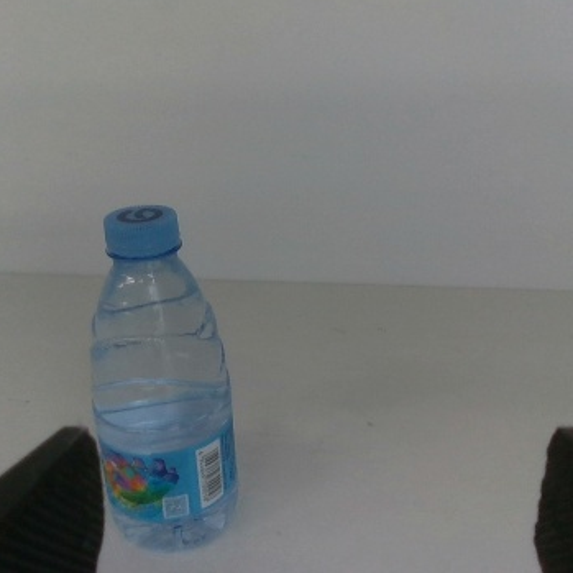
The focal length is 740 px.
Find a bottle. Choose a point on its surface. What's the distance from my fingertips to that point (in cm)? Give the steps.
Where the fingertips would meet: at (325, 474), depth ≈ 11.9 cm
Bottle: at (158, 352), depth ≈ 32.0 cm
Ahead = object depth - fingertip depth = 32.0 - 11.9 = 20.1 cm
Right of the fingertips ≈ -6.1 cm
Down from the fingertips ≈ 0.1 cm
Distance = √(ahead² + right² + down²) = √(20.1² + (-6.1)² + 0.1²) = 21.0 cm
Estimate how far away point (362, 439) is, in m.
0.44
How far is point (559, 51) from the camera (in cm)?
55.9
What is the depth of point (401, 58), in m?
0.58
